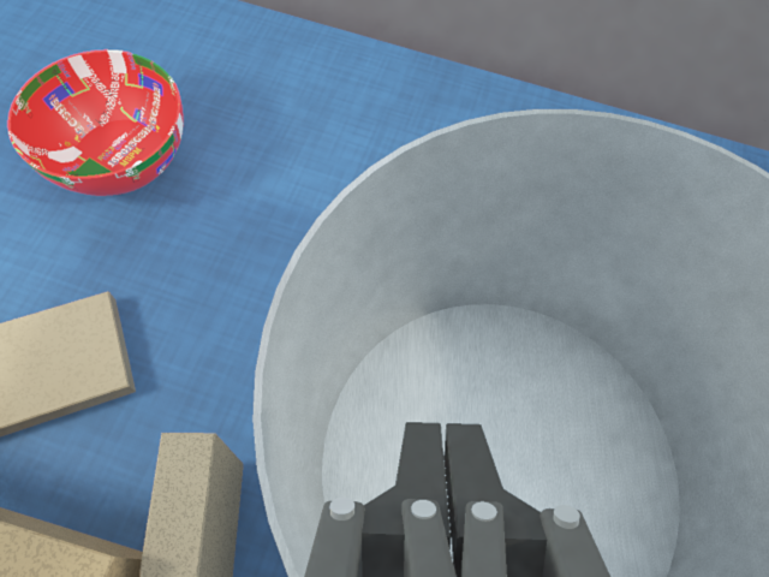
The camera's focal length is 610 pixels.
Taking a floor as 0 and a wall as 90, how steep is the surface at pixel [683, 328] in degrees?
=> 84
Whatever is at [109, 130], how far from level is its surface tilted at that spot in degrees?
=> 0
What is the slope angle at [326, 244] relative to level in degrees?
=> 89
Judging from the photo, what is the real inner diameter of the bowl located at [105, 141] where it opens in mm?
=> 100
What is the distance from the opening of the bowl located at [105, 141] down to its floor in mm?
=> 43
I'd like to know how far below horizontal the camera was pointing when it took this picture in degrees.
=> 64
